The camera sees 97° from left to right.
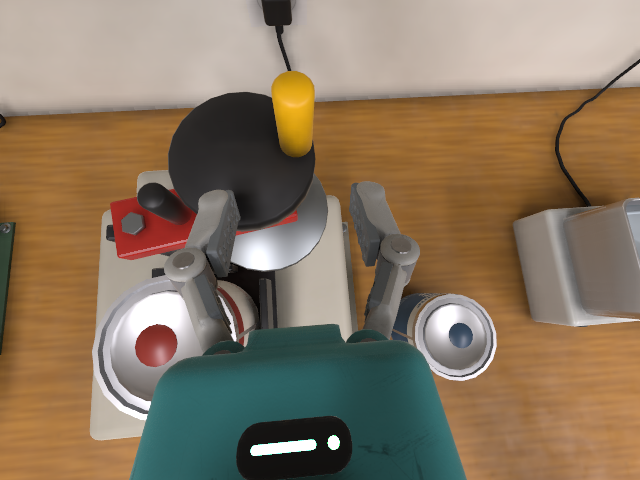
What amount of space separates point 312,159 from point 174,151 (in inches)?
2.63

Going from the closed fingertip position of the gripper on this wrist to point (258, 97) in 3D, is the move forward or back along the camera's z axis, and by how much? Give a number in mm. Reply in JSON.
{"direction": "forward", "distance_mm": 26}

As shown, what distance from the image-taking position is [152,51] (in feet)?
1.386

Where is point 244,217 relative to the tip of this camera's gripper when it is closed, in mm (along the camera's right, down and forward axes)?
(-25, 2, 14)

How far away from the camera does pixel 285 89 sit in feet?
0.334

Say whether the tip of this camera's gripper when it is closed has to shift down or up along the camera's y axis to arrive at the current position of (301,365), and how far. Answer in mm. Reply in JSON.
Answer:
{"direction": "down", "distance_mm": 37}

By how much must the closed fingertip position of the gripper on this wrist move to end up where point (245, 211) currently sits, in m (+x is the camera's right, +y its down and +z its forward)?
(-0.024, -0.001, 0.015)

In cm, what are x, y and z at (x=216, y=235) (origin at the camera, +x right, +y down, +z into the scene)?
(-3.6, -0.2, 10.0)

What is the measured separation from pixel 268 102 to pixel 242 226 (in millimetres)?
65

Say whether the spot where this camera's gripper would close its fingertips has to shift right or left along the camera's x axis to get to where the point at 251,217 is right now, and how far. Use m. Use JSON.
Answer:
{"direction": "left", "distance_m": 0.021}

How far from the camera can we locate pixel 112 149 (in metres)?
0.526

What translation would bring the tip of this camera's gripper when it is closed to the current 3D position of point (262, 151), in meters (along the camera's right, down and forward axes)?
(-0.018, -0.031, 0.021)

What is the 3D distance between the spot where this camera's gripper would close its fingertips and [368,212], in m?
0.032

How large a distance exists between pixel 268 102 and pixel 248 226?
0.065m

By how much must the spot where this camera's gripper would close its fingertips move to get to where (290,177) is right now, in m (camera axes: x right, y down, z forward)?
(-0.004, -0.018, 0.019)

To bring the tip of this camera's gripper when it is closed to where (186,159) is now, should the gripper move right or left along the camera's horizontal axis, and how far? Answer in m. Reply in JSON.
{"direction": "left", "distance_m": 0.054}

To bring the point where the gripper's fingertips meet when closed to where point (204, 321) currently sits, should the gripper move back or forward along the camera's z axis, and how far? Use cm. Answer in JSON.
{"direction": "back", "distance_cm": 4.1}

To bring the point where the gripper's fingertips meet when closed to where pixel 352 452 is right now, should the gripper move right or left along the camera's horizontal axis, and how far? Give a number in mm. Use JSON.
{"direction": "right", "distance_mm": 16}

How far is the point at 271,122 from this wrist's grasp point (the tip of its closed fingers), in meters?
0.054

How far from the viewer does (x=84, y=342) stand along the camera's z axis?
465mm
